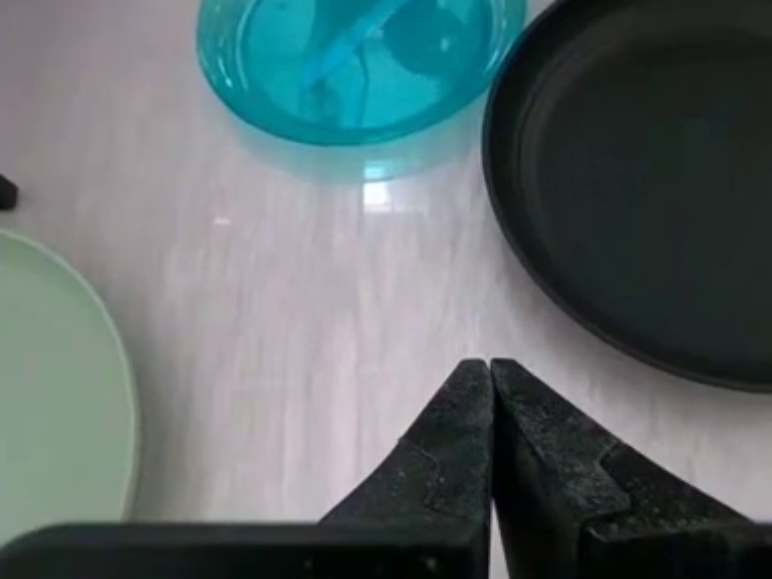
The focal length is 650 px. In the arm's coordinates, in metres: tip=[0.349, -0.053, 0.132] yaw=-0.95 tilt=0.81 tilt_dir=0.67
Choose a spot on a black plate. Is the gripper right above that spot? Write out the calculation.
Black plate: at (756, 159)
Where the gripper would land: (480, 506)
Error right in the image: about 0.117 m
Error up in the image: about 0.130 m
Image right, in the arm's axes = (cos(yaw), sin(yaw)) = (cos(-0.95), sin(-0.95)) = (0.582, -0.813)
Image up, in the arm's axes = (-sin(yaw), cos(yaw)) = (0.813, 0.582)
Move = error right * image right + error up * image up = 0.117 * (0.582, -0.813) + 0.130 * (0.813, 0.582) = (0.174, -0.019) m
Goal = tip + move = (0.349, -0.053) + (0.174, -0.019) = (0.523, -0.072) m
Length of the move = sqrt(0.174^2 + (-0.019)^2) = 0.175 m
Lined up (within 0.02 m)? 0.175 >= 0.02, so no
